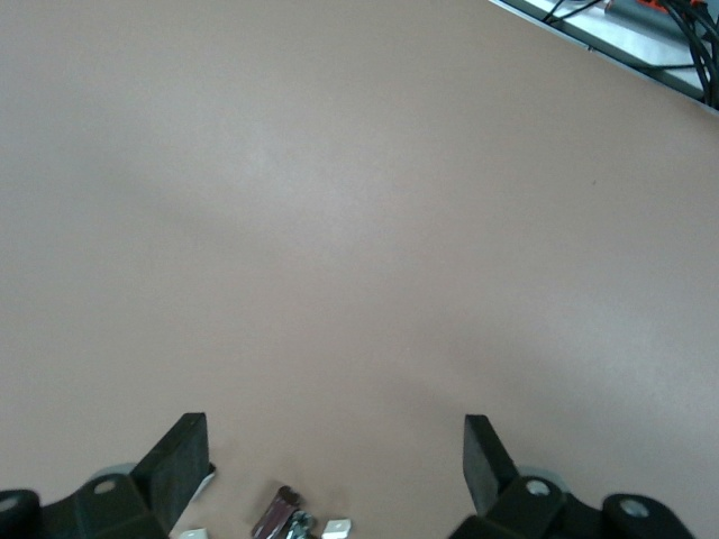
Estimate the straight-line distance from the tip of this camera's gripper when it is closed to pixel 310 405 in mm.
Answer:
342

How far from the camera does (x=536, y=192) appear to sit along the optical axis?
45.8 centimetres

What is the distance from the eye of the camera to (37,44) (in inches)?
19.96

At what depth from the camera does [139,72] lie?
19.54 inches

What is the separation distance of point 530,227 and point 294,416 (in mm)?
332

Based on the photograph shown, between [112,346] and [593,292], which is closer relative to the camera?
[593,292]

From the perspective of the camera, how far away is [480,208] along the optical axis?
0.46 metres

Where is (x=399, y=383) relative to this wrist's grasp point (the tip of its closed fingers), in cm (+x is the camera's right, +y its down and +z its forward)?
(5.0, 5.8, 31.6)

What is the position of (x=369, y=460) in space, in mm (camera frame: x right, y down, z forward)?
(7, 209, 487)

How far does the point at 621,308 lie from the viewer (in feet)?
1.49

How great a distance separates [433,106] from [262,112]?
18.8cm

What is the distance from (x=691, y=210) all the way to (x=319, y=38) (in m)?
0.43

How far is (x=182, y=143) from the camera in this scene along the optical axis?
1.623ft

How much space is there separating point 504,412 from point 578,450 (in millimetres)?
87

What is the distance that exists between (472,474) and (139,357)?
0.48 meters

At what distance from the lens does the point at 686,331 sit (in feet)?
1.47

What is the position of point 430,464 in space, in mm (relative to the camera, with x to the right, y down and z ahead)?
(75, 210, 480)

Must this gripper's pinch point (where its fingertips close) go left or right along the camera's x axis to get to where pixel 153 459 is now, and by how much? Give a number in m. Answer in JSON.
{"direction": "left", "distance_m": 0.047}

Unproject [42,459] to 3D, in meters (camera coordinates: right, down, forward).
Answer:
(-0.392, 0.227, 0.527)

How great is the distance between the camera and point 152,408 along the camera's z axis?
51.1 cm

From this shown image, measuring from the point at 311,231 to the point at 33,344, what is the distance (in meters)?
0.37

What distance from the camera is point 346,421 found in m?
0.49

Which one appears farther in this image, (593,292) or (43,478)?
(43,478)

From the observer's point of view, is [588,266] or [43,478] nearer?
[588,266]

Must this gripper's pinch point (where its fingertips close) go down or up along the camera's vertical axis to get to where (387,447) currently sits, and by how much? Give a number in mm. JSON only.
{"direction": "down", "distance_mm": 131}
